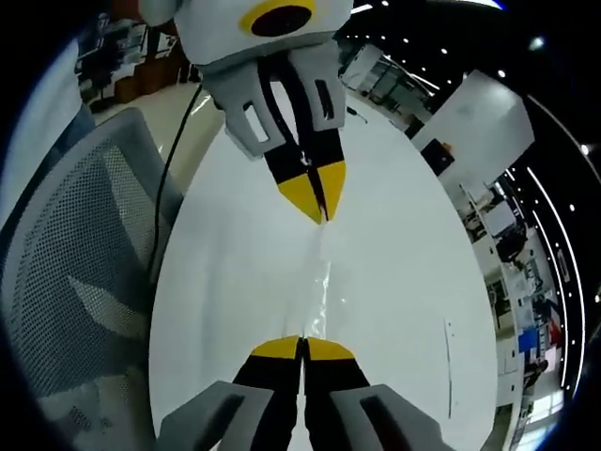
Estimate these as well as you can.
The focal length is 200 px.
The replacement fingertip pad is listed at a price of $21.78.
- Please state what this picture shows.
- The picture shows robotic grippers with yellow and black fingertips positioned over a white table, with a clear, shiny plastic item between them.
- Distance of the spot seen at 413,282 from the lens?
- Depth: 39.0 cm.
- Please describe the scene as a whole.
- A wide-angle view looks across a white tabletop, where robotic grippers with yellow and black fingertips face each other near a transparent, reflective item. A grey mesh chair stands to the left, with a dark cable running beside the table. The background appears to be a large indoor workspace with a dark ceiling, bright lights and assorted equipment.
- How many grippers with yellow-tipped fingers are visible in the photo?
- There are two grippers with yellow-tipped fingers.
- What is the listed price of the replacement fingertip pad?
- $21.78
